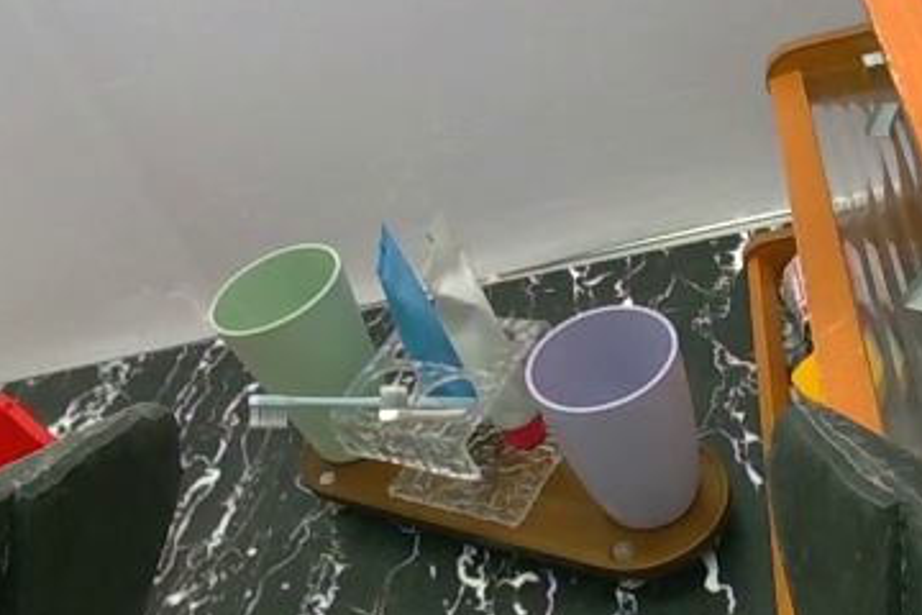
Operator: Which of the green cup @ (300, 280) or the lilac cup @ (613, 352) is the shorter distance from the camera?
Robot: lilac cup
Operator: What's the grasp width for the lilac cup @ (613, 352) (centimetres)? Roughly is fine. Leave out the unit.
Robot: 7
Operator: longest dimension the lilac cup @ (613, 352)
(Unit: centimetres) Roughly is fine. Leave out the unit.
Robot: 12
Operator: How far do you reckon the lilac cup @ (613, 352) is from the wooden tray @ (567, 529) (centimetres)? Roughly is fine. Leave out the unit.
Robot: 11
